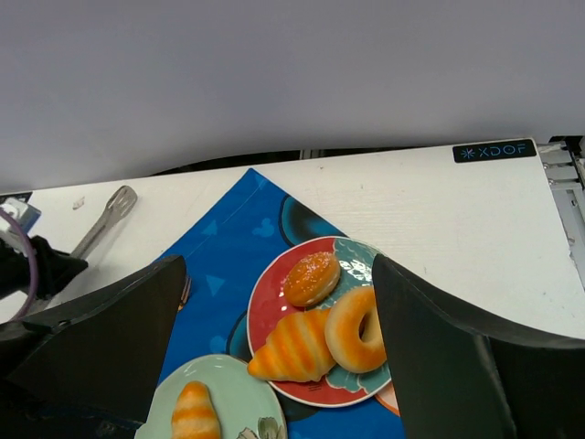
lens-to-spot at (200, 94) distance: 556 mm.
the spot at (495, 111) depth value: 499 mm.
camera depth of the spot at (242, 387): 443 mm.
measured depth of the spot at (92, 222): 695 mm.
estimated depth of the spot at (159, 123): 622 mm.
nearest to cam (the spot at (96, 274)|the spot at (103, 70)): The spot at (103, 70).
